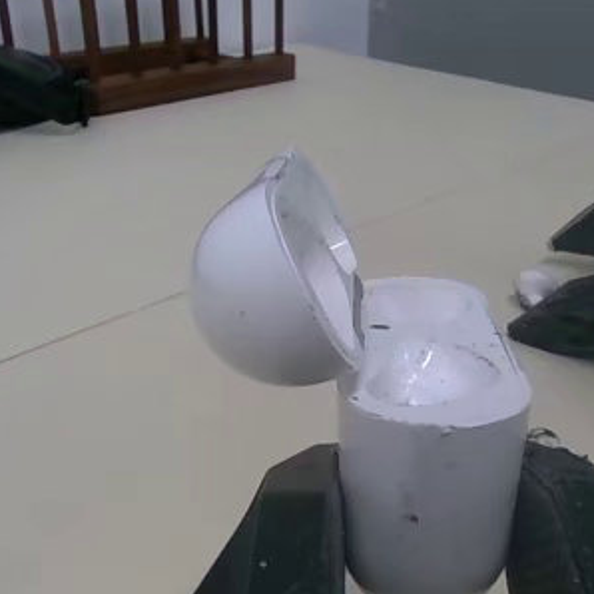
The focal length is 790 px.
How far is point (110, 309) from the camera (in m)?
0.289
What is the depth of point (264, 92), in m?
0.607
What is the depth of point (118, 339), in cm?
27.1
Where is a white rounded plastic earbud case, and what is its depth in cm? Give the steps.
Pixel: (433, 387)
Edge pixels: (257, 179), (500, 568)
Span in pixels = √((500 - 257)² + (568 - 179)²) = 459 px
Physical span ≈ 4.8 cm
Distance from the camera = focal length · physical span / span in pixels = 790 · 4.8 / 459 = 8.3 cm
